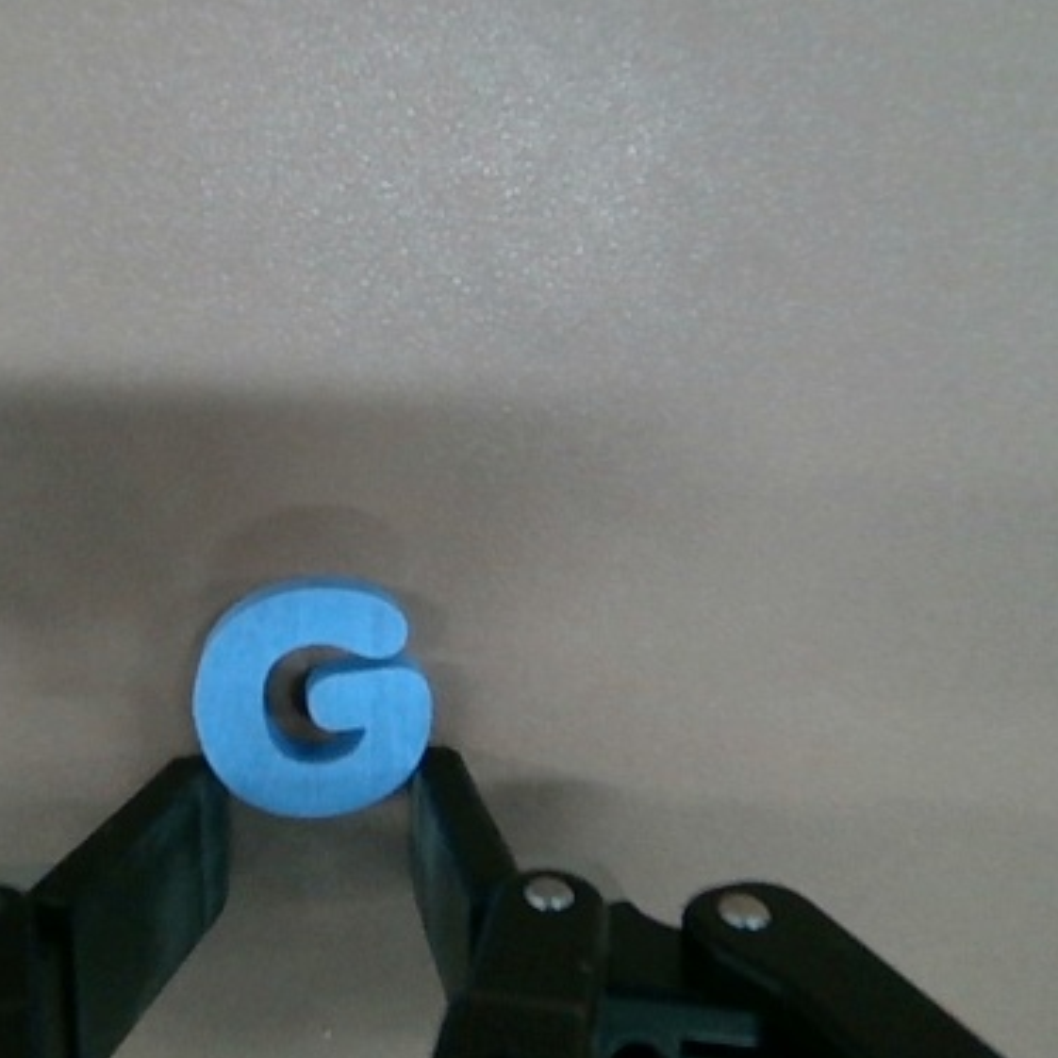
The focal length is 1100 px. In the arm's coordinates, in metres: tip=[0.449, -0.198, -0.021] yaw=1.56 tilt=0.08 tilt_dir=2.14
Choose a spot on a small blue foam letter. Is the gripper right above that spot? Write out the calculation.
Small blue foam letter: pixel (366, 697)
Going straight down, the gripper lands at: (316, 801)
Error right in the image ≈ 0.007 m
Error up in the image ≈ 0.023 m
Image right, in the arm's axes = (cos(yaw), sin(yaw)) = (cos(1.56), sin(1.56)) = (0.011, 1.000)
Image up, in the arm's axes = (-sin(yaw), cos(yaw)) = (-1.000, 0.011)
Move = error right · image right + error up · image up = 0.007 · (0.011, 1.000) + 0.023 · (-1.000, 0.011) = (-0.023, 0.007) m
Goal = tip + move = (0.449, -0.198) + (-0.023, 0.007) = (0.426, -0.191) m
Length of the move = √((-0.023)² + 0.007²) = 0.024 m
Lined up (within 0.02 m)? 0.024 ≥ 0.02, so no
